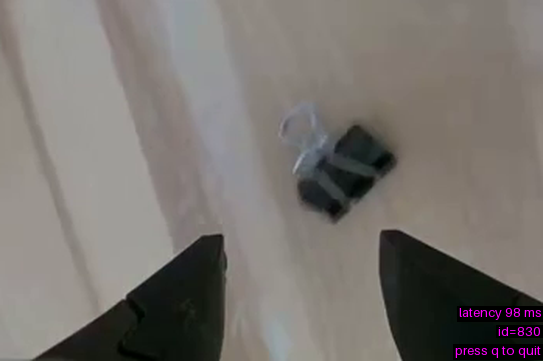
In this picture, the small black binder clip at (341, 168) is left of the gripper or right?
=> Easy: right.
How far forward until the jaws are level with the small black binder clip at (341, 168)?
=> Approx. 69 millimetres.
